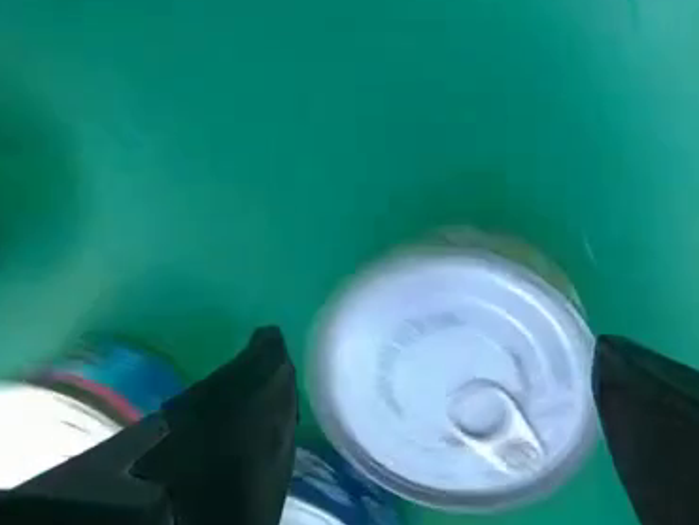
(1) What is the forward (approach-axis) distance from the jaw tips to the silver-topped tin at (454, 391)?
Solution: 56 mm
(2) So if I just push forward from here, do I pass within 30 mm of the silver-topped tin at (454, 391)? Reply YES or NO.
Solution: NO
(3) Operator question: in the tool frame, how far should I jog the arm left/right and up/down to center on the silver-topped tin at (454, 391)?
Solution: 6 mm right; 43 mm down
